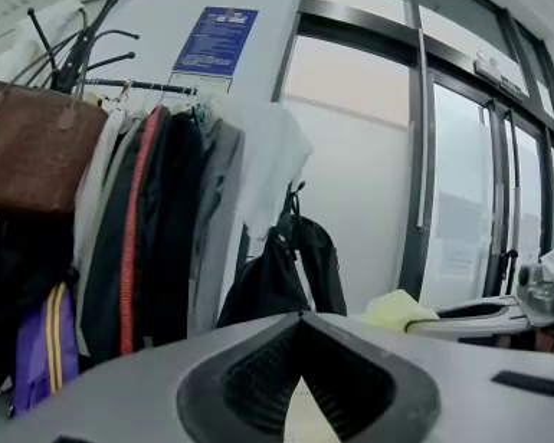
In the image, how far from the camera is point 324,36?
3.906ft

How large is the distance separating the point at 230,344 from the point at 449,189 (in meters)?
1.573

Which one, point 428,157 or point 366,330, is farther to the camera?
point 428,157

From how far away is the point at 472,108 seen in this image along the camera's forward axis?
1182 mm

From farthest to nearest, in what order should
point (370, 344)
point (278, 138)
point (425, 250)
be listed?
1. point (425, 250)
2. point (278, 138)
3. point (370, 344)

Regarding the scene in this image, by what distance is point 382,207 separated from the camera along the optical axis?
3.835 ft

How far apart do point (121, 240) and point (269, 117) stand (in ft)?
1.860

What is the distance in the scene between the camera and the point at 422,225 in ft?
3.483

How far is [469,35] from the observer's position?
1.206 m

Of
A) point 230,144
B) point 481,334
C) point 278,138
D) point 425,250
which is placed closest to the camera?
point 481,334

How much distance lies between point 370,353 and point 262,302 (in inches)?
17.83

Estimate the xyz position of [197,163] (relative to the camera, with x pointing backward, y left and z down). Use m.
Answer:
(-0.550, 0.210, -0.152)

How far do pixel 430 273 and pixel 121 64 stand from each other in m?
2.075

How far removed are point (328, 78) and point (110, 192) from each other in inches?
53.18

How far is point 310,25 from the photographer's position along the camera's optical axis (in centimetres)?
117.5

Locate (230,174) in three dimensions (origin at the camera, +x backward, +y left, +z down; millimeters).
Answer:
(-538, 117, -117)

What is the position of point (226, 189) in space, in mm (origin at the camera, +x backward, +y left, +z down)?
(-533, 126, -80)

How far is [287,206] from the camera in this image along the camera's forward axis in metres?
0.697

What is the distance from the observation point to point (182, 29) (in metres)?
0.824

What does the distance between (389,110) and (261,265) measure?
1308mm

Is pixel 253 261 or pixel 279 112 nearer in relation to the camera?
pixel 253 261

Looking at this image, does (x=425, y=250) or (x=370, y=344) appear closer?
(x=370, y=344)

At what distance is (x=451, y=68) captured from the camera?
113.4cm
